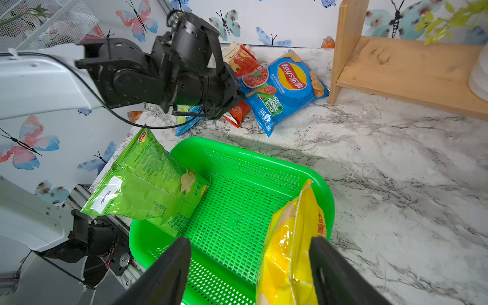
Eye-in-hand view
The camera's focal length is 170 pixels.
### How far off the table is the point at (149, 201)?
~14.3 centimeters

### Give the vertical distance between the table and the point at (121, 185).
~18.7 centimeters

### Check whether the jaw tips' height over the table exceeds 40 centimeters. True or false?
false

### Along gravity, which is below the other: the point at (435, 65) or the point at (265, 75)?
the point at (435, 65)

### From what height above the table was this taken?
~40.0 centimeters

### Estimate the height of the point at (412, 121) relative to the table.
~0.0 centimeters

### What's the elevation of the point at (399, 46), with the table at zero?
~7.6 centimeters

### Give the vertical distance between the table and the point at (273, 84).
~8.8 centimeters

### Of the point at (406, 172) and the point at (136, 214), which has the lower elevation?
the point at (406, 172)

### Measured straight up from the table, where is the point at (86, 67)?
~33.4 centimeters

